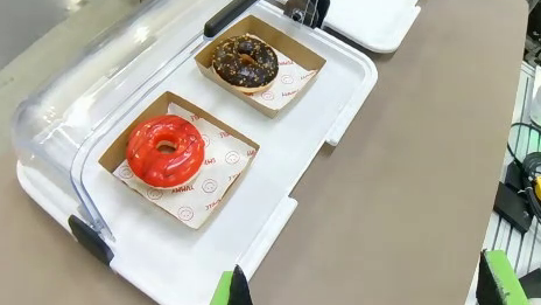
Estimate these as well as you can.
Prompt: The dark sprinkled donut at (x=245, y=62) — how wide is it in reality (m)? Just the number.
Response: 0.089

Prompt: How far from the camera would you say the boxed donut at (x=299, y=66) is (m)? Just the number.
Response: 0.612

